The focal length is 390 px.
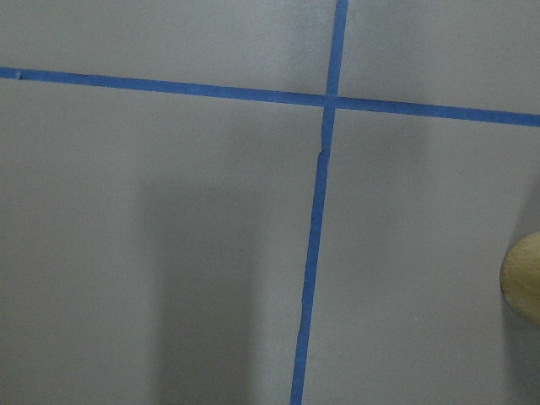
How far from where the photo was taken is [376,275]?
33.9cm

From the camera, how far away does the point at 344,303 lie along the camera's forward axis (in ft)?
1.12

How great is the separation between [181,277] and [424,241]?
0.708 feet

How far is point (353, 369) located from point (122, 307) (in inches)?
8.40

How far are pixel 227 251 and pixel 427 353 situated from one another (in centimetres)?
19.5

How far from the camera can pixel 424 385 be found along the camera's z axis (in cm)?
33.7

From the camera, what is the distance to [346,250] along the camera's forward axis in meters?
0.34

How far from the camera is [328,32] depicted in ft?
1.11

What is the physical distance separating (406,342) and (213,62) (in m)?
0.30

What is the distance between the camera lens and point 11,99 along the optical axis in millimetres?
361

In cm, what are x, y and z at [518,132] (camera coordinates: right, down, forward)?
(20.9, -5.9, 32.9)

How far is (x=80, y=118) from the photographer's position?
1.169 ft

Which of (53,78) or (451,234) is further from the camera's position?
(53,78)

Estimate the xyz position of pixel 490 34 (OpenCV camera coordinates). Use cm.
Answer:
(18.6, -14.2, 33.0)

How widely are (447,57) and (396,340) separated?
0.811ft

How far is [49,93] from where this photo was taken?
358 millimetres

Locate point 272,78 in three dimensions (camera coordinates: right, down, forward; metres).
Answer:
(0.001, -0.108, 0.344)

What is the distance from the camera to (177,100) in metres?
0.35

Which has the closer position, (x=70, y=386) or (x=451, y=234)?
(x=451, y=234)

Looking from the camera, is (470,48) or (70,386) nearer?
(470,48)

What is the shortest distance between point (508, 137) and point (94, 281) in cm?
38.6
